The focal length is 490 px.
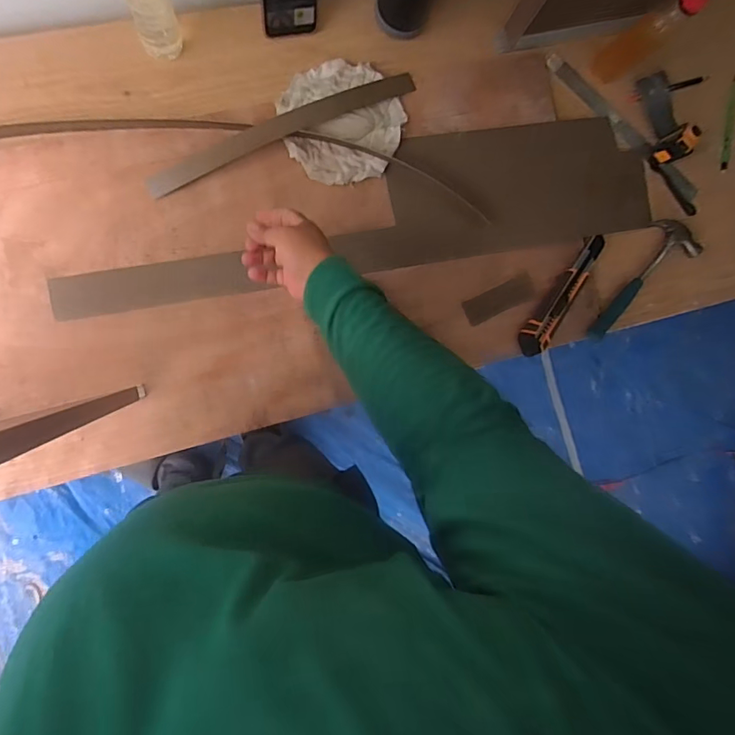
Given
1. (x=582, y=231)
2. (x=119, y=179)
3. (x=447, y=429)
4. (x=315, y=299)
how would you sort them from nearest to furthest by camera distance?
(x=447, y=429), (x=315, y=299), (x=119, y=179), (x=582, y=231)

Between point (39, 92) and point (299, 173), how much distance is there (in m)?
0.366

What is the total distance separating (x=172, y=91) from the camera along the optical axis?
65.1cm

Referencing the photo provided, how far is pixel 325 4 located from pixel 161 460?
99.8 cm

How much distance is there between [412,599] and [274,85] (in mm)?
704

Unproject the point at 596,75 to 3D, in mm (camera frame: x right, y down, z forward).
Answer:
(366, -474, 796)

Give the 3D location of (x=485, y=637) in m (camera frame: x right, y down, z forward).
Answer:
(0.042, 0.099, 0.190)

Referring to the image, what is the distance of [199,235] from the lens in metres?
0.670

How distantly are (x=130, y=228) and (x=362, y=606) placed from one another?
61.2 cm

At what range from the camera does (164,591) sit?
27.2cm

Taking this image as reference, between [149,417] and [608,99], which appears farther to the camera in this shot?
[608,99]

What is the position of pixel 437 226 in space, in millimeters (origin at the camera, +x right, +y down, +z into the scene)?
(103, -217, 744)

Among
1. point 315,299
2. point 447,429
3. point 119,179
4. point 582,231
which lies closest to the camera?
point 447,429

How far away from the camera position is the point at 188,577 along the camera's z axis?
0.275 meters

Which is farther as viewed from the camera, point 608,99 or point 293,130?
point 608,99

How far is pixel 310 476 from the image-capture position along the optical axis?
54.3cm

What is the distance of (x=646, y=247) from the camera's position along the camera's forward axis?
808 mm

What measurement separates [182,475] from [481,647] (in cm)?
109.1

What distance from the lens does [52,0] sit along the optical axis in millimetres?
709

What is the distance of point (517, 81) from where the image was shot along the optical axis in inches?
29.72

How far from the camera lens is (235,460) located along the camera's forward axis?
1212 millimetres

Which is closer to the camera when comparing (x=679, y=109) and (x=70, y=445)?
(x=70, y=445)

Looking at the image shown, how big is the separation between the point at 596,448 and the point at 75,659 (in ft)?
4.834
